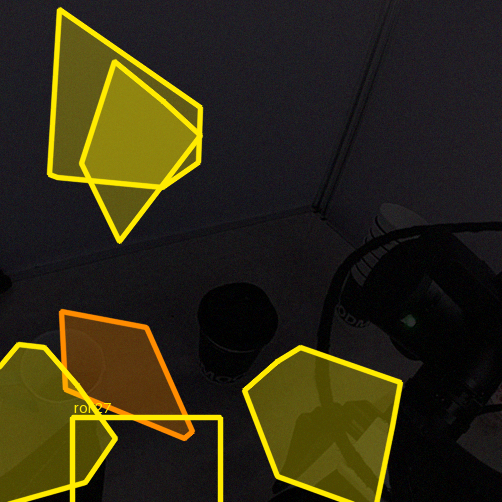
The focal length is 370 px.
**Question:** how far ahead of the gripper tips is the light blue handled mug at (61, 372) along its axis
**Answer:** 19.5 cm

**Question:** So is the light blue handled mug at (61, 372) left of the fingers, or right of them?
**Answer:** Left

